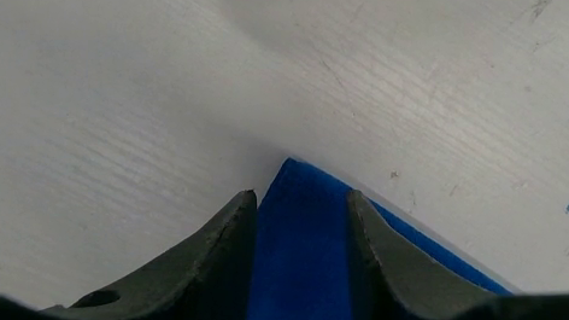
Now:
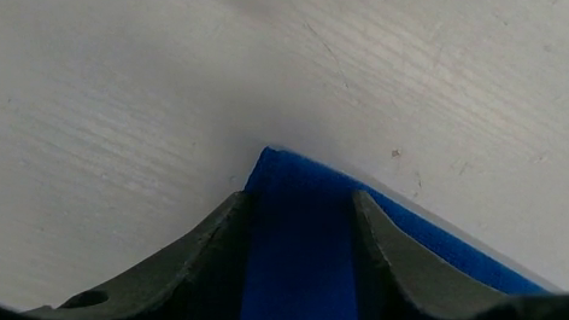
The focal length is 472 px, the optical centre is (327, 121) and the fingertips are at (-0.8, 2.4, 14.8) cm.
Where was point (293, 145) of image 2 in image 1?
[305, 163]
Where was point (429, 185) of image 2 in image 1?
[423, 204]
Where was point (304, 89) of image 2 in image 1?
[317, 116]
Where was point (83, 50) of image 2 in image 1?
[132, 74]
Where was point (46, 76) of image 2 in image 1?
[99, 95]
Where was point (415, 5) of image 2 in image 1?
[414, 48]
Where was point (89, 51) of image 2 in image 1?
[137, 75]
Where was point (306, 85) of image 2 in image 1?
[319, 112]
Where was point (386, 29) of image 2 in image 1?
[389, 67]
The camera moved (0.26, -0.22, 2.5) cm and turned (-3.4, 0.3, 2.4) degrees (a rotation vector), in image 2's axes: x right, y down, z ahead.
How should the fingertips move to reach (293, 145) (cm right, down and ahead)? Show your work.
In image 1: (305, 163)
Lens distortion: small
Corrected for the turn = (305, 163) rotated by (3.4, -0.3, -2.4) degrees = (304, 136)
Parallax in x = 304 - 293 = 11 px
Pixels from centre = 304 - 327 = -23 px
Depth = (focal length · move right - pixels from centre · move ahead) / parallax = (472 · 0.26 - (-23) · 2.5) / 11 = (122.72 - (-57.5)) / 11 = 180.22 / 11 = 16.4 cm
Right of the camera = (x - centre x) · depth / focal length = (293 - 327) · 16.4 / 472 = -1.2 cm
Down from the camera = (y - centre y) · depth / focal length = (145 - 121) · 16.4 / 472 = 0.8 cm
From the fingertips = (right, down, depth) - fingertips = (-1.2, 0.8, 16.4) - (-0.8, 2.4, 14.8) = (-0.4, -1.6, 1.6) cm
Between the fingers? no
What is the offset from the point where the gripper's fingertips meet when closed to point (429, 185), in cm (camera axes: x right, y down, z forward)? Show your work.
In image 1: (423, 204)
Lens distortion: small
Corrected for the turn = (423, 204) rotated by (3.4, -0.3, -2.4) degrees = (422, 171)
Parallax in y = 171 - 185 = -14 px
Pixels from centre = 171 - 121 = 50 px
Depth = (focal length · move down - pixels from centre · move ahead) / parallax = (472 · (-0.22) - 50 · 2.5) / (-14) = (-103.84 - 125) / (-14) = -228.84 / (-14) = 16.3 cm
Right of the camera = (x - centre x) · depth / focal length = (429 - 327) · 16.3 / 472 = 3.5 cm
Down from the camera = (y - centre y) · depth / focal length = (185 - 121) · 16.3 / 472 = 2.2 cm
From the fingertips = (right, down, depth) - fingertips = (3.5, 2.2, 16.3) - (-0.8, 2.4, 14.8) = (4.3, -0.2, 1.5) cm
Between the fingers? maybe
